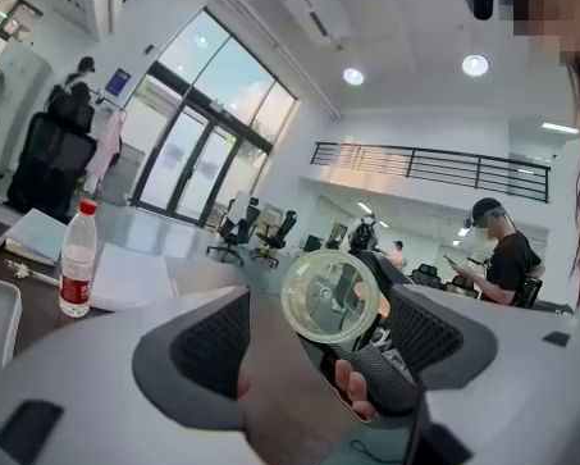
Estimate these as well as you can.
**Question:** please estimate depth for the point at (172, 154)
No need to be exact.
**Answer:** 3.5m.

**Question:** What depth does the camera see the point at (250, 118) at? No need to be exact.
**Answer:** 4.2m.

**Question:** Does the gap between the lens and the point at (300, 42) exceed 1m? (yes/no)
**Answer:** Yes.

